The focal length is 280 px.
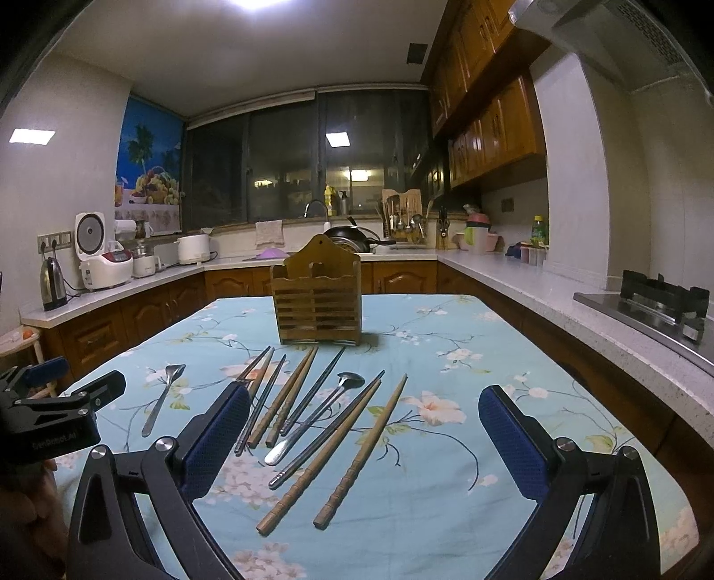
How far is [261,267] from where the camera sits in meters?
1.51

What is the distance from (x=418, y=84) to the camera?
5.662ft

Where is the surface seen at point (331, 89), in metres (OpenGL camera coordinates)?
(-0.268, 1.850, -1.793)

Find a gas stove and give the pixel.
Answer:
(661, 304)

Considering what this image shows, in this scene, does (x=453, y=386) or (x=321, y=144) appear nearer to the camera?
(x=453, y=386)

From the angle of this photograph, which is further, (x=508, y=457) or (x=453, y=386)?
(x=453, y=386)

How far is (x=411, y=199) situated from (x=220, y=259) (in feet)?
4.78

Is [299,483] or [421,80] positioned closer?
[299,483]

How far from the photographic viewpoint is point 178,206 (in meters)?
2.02

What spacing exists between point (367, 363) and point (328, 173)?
202.4 cm

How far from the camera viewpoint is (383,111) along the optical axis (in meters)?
1.88

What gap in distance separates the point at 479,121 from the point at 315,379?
5.137 ft

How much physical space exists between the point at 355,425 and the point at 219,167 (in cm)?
259.3

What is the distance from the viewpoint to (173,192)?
1.91 meters

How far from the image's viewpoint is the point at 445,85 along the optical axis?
1.30 metres

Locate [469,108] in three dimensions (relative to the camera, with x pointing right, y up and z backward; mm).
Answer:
(605, 1126, -1178)

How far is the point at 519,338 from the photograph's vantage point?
0.44 metres

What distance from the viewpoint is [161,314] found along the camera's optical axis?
3.740ft
